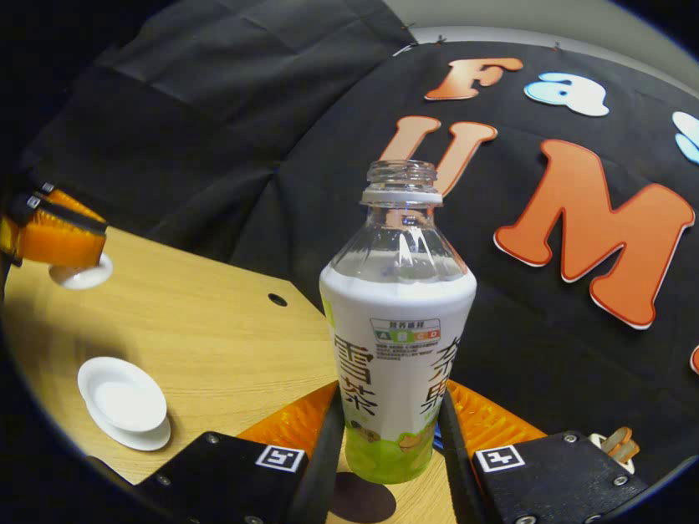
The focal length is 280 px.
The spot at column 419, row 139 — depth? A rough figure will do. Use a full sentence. Measured from the camera, the spot at column 419, row 139 is 60cm away.
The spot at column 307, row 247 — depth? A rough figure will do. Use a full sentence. Measured from the camera, the spot at column 307, row 247 is 75cm away.
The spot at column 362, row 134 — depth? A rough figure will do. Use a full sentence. Measured from the camera, the spot at column 362, row 134 is 72cm away.
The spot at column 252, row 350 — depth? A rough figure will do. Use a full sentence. Measured from the camera, the spot at column 252, row 350 is 34cm away.
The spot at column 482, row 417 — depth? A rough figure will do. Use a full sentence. Measured from the camera, the spot at column 482, row 417 is 9cm away.
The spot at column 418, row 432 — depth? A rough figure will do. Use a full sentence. Measured from the camera, the spot at column 418, row 432 is 10cm away.
